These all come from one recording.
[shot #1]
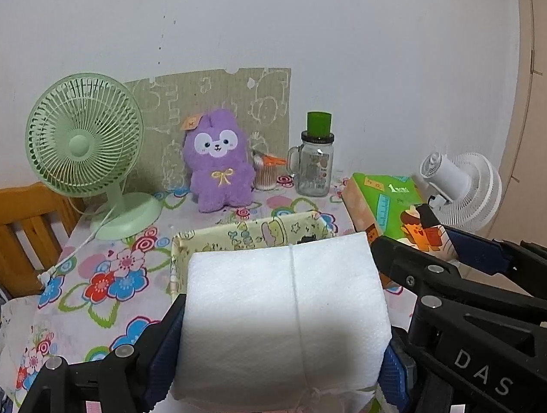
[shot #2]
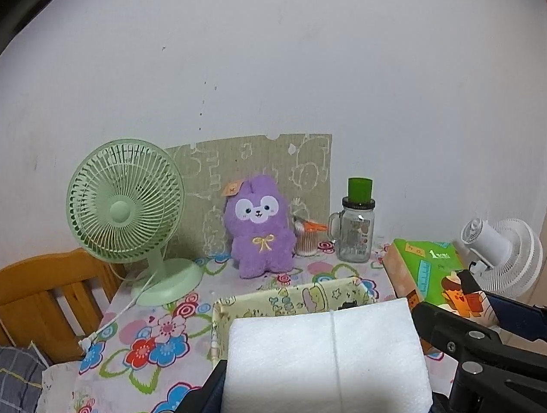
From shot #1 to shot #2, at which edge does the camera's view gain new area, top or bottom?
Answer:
top
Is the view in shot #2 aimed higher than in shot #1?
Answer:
yes
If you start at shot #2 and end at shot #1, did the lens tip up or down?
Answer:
down
